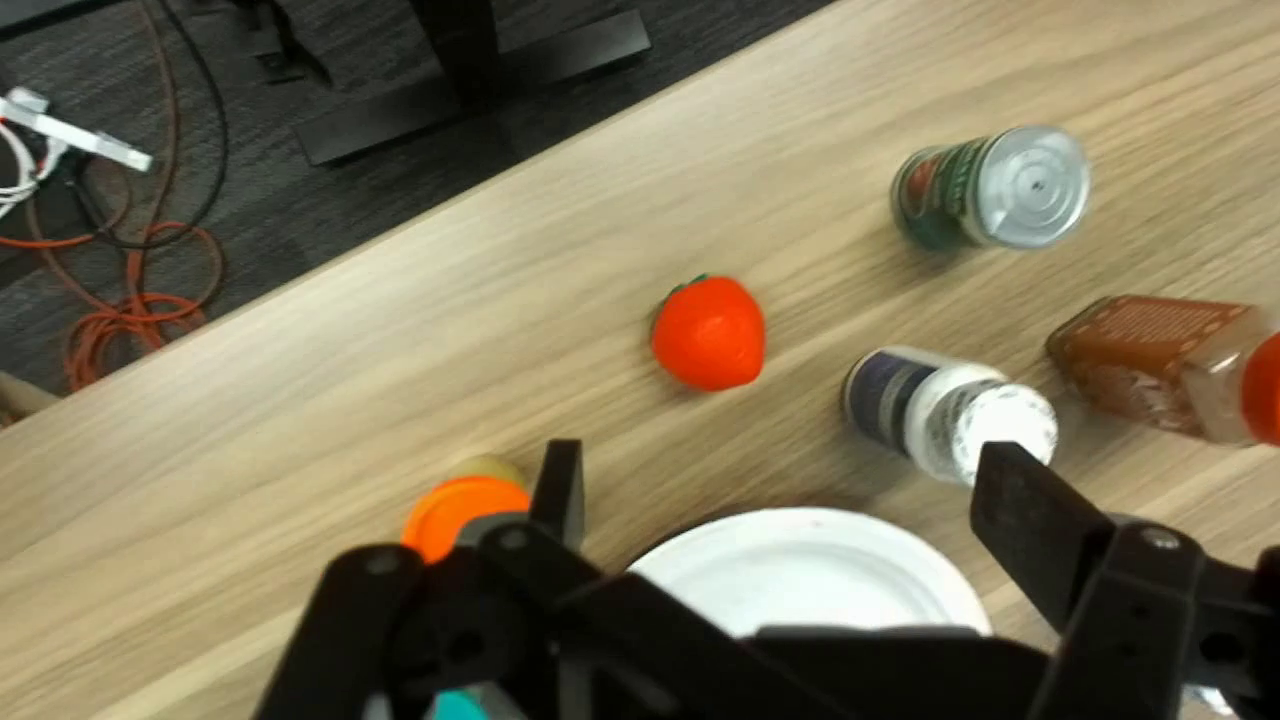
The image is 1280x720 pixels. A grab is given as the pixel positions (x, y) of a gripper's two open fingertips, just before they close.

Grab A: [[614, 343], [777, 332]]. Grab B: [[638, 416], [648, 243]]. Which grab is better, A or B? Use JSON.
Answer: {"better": "A", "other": "slips"}

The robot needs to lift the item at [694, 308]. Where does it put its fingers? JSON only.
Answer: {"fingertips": [[662, 398], [737, 254]]}

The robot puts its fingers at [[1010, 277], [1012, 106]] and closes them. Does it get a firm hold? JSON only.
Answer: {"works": true}

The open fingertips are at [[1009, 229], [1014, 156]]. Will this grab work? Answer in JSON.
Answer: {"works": false, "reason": "too_narrow"}

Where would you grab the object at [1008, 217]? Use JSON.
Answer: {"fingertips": [[980, 109], [986, 275]]}

